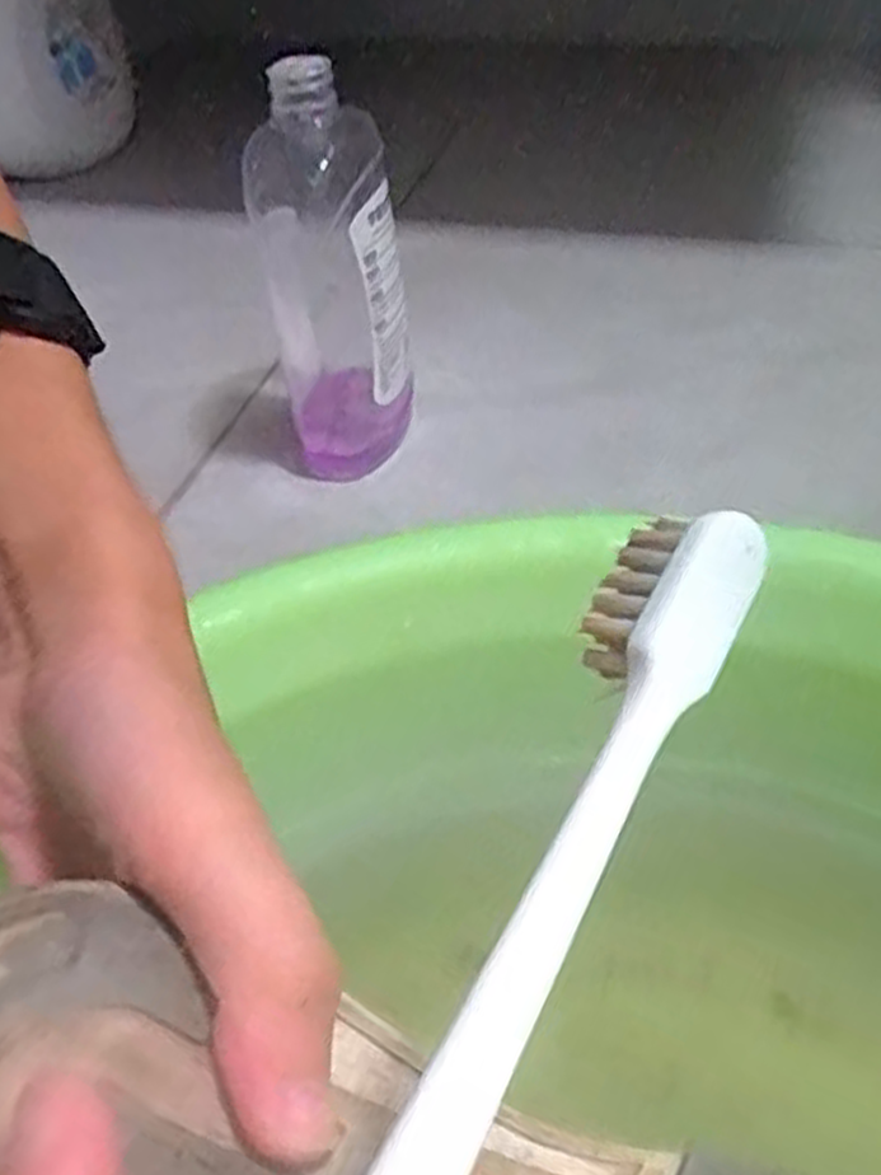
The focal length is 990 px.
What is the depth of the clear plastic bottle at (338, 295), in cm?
45.9
